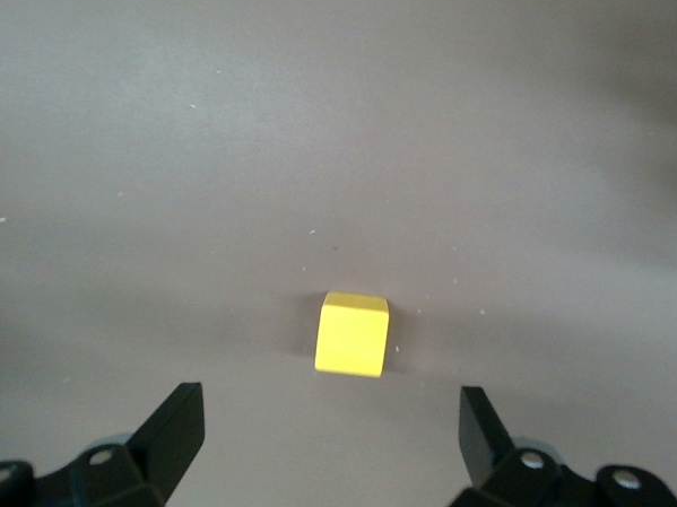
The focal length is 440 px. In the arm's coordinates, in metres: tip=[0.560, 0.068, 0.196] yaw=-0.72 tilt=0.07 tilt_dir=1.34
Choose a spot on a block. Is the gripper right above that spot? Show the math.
Block: at (353, 333)
Going straight down, the gripper lands at: (355, 309)
Gap right in the image ≈ -0.001 m
Gap up in the image ≈ -0.018 m
Image right, in the arm's axes = (cos(yaw), sin(yaw)) = (cos(-0.72), sin(-0.72)) = (0.752, -0.659)
Image up, in the arm's axes = (-sin(yaw), cos(yaw)) = (0.659, 0.752)
Move = gap right * image right + gap up * image up = -0.001 * (0.752, -0.659) + (-0.018) * (0.659, 0.752) = (-0.013, -0.013) m
Target = tip + move = (0.560, 0.068) + (-0.013, -0.013) = (0.547, 0.055) m
Distance to move = sqrt((-0.013)^2 + (-0.013)^2) = 0.018 m
Lined up (within 0.02 m)? 0.018 < 0.02, so yes
